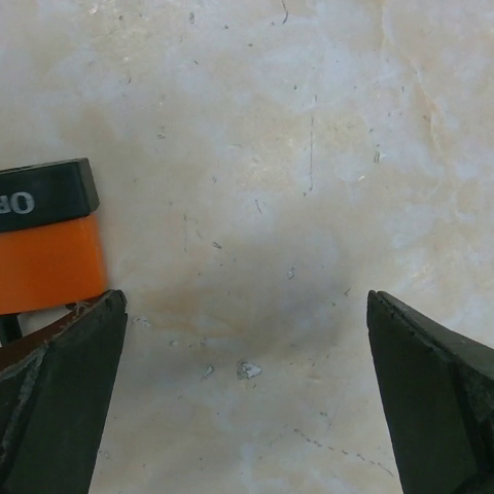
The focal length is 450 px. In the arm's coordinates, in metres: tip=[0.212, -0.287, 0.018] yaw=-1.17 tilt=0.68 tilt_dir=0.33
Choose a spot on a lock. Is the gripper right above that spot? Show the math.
Lock: pixel (11, 220)
Going straight down, the gripper lands at: (243, 295)
Offset right in the image ~ -0.066 m
Offset up in the image ~ 0.030 m
Image right, in the arm's axes = (cos(yaw), sin(yaw)) = (cos(-1.17), sin(-1.17)) = (0.390, -0.921)
Image up, in the arm's axes = (-sin(yaw), cos(yaw)) = (0.921, 0.390)
Move = offset right * image right + offset up * image up = -0.066 * (0.390, -0.921) + 0.030 * (0.921, 0.390) = (0.002, 0.072) m
New position = tip + move = (0.212, -0.287) + (0.002, 0.072) = (0.214, -0.215) m
Distance to move = sqrt(0.002**2 + 0.072**2) = 0.072 m
Lined up (within 0.02 m)? 0.072 >= 0.02, so no
